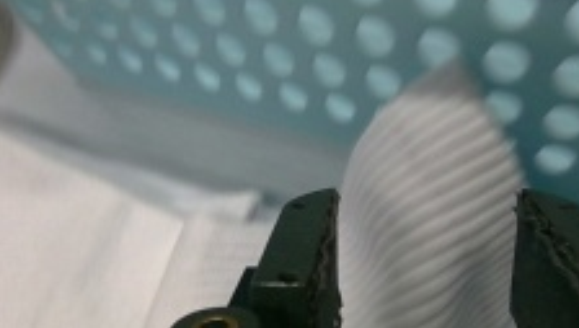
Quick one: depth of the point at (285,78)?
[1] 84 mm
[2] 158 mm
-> 2
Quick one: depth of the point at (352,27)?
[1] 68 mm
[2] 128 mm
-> 2
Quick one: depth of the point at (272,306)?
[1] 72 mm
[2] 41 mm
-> 1
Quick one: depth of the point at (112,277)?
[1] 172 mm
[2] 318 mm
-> 1
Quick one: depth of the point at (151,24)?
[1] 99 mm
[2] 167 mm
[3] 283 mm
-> 2
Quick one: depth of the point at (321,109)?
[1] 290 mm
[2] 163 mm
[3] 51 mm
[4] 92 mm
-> 2
